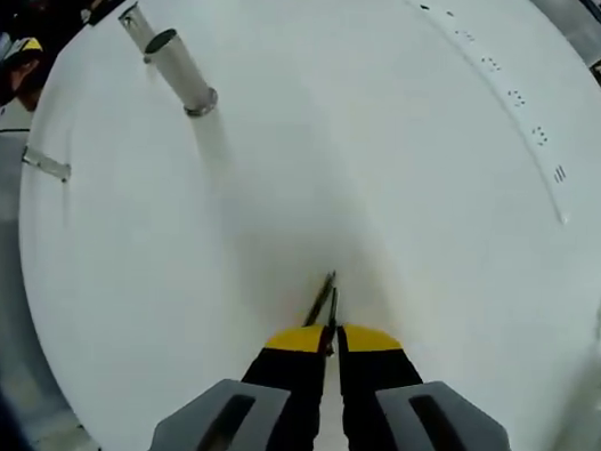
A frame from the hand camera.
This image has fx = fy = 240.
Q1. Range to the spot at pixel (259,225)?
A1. roughly 5.1 inches

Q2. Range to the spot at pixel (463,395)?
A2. roughly 4.2 inches

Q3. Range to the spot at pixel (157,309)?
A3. roughly 5.0 inches

